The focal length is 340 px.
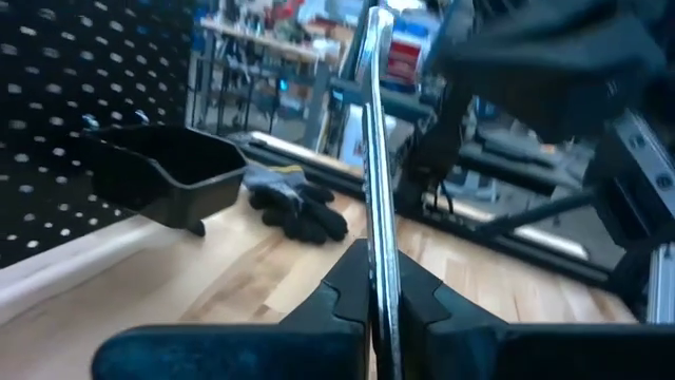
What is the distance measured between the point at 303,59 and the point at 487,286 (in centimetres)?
279.2

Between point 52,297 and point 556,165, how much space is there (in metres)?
1.25

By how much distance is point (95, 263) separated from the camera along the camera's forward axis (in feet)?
1.06

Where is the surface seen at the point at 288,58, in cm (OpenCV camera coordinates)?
(-44.9, -116.3, 294.0)

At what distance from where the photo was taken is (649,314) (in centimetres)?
46.5

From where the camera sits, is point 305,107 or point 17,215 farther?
point 305,107

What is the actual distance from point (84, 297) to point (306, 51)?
8.740 feet

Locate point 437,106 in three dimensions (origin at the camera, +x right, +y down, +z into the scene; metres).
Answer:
(0.153, -0.138, 0.540)

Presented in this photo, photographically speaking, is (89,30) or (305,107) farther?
(305,107)

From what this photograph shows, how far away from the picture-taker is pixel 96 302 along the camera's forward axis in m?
0.28

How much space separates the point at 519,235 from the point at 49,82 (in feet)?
2.18

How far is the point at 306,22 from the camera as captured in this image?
301.6 centimetres

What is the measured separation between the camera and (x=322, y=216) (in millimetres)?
476

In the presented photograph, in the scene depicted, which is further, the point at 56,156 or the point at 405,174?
the point at 405,174

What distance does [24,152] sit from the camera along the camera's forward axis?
0.824 feet

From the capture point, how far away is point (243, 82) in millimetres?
3176

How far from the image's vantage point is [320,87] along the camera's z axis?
2.82m

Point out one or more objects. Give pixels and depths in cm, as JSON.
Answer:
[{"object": "silver wrench", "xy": [374, 158], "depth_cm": 9.2}]
